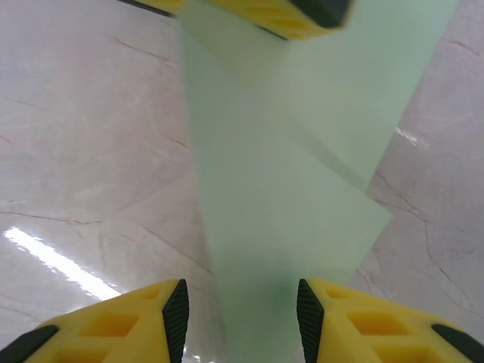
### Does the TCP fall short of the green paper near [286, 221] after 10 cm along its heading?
No.

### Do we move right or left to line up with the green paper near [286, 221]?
Right, that's it.

